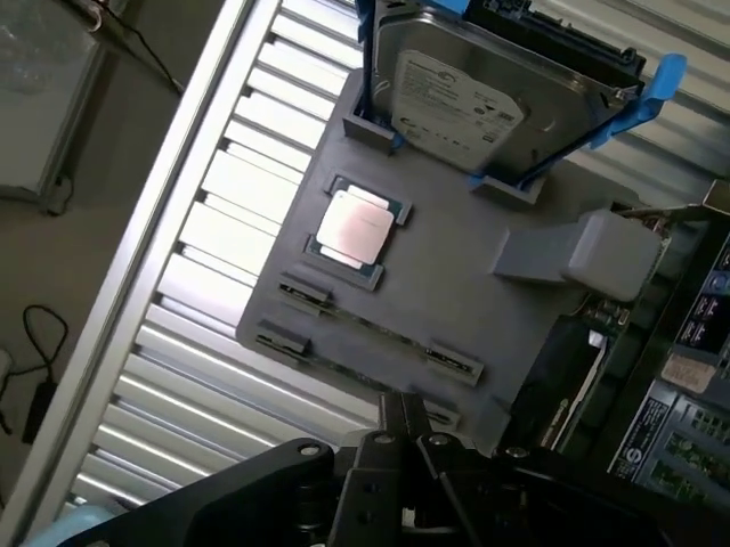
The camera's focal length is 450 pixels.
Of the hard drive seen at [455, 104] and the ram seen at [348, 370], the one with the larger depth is the ram.
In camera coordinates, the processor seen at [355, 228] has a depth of 11 in.
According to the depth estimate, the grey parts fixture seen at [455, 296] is 12 in from the camera.
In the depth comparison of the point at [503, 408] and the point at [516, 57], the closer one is the point at [516, 57].
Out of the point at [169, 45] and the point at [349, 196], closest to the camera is the point at [349, 196].
